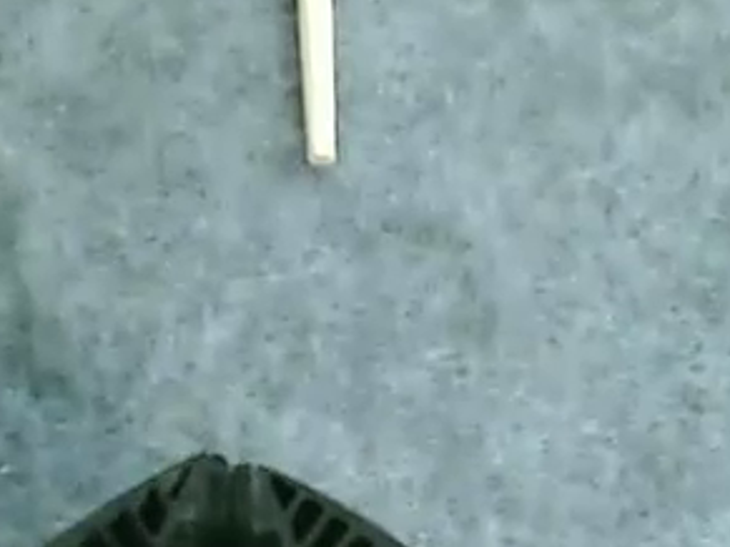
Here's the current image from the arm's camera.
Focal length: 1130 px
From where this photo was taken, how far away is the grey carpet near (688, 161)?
roughly 8.3 inches

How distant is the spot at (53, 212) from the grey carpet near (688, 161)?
roughly 4.5 inches

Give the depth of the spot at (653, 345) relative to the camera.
roughly 7.8 inches

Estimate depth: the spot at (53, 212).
roughly 7.4 inches

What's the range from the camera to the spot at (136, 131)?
roughly 7.7 inches

